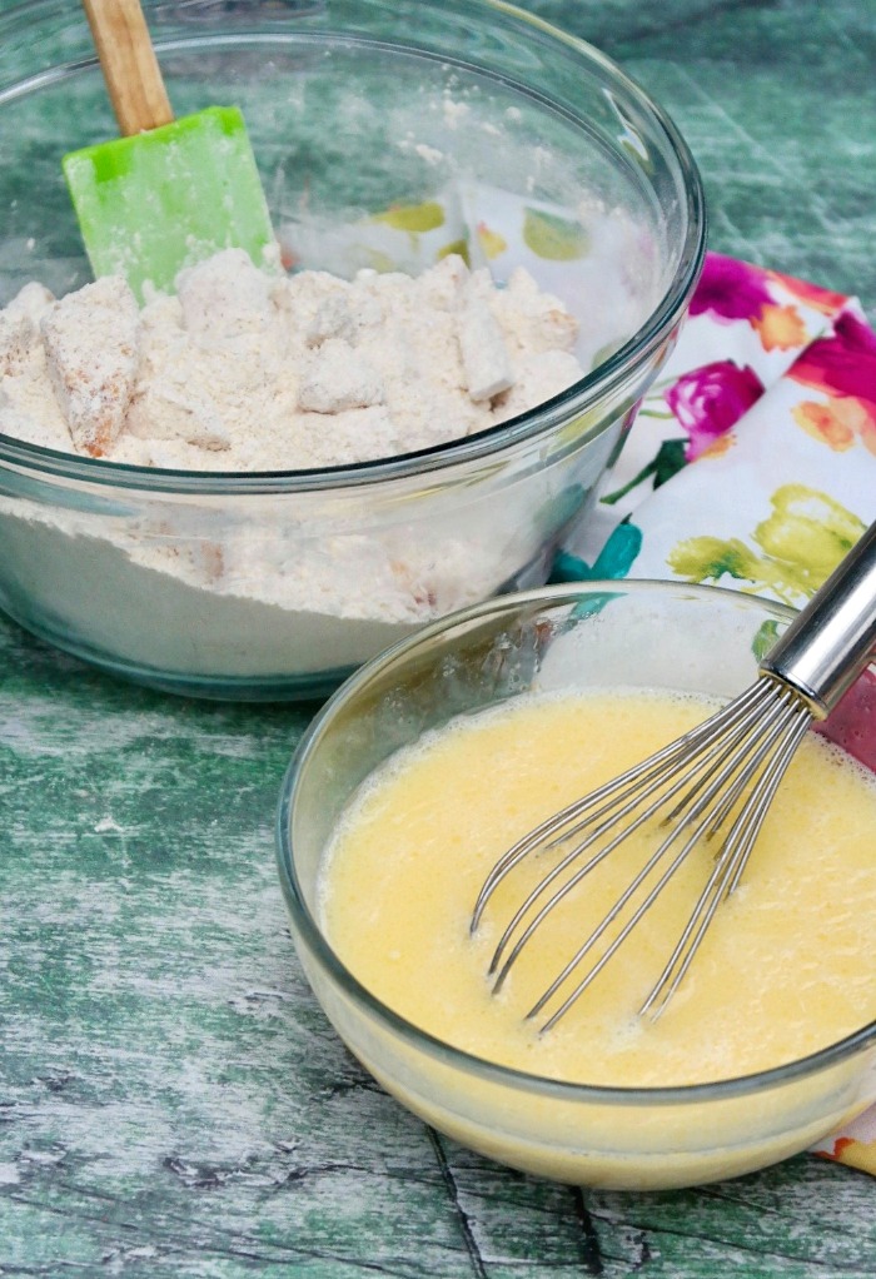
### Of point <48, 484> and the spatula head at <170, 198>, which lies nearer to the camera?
point <48, 484>

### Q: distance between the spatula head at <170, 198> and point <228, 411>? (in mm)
approx. 104 mm

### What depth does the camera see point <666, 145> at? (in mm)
approx. 704 mm

